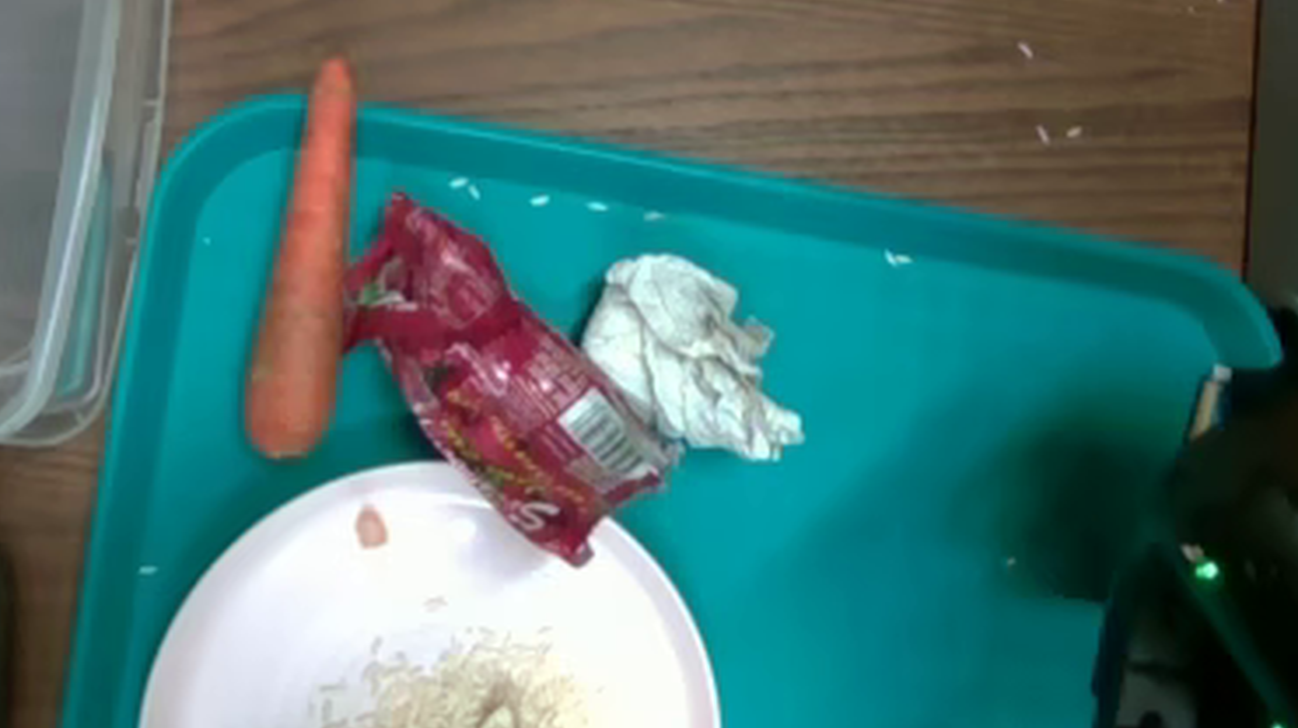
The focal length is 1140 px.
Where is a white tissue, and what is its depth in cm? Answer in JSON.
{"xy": [673, 351], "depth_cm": 36.4}
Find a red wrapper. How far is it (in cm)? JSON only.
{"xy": [526, 418], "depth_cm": 37.2}
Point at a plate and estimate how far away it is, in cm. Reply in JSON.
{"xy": [316, 603], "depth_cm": 37.5}
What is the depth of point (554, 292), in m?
0.397
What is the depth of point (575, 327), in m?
0.397
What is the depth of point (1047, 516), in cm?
41.9
